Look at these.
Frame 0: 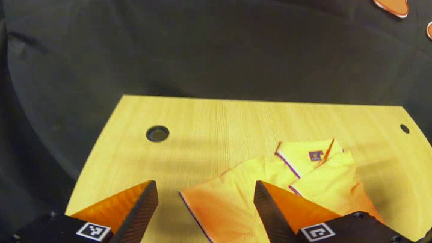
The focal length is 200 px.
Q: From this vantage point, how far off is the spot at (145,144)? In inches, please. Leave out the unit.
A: 16.2
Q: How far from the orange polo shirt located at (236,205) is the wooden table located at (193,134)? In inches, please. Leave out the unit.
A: 8.3
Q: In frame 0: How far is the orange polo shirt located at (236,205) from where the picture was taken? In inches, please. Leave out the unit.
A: 12.4
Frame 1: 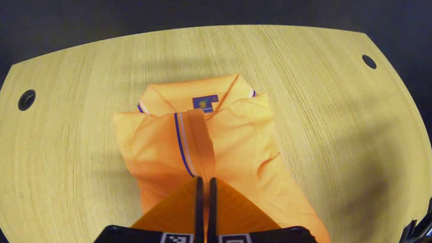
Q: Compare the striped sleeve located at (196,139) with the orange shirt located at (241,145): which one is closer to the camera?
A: striped sleeve
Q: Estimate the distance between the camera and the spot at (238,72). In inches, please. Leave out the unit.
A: 13.4
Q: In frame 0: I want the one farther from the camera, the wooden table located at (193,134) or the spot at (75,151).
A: spot at (75,151)
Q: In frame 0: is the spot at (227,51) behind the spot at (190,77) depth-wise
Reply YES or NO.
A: NO.
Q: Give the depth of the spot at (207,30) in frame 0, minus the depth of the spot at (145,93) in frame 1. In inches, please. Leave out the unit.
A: 2.8
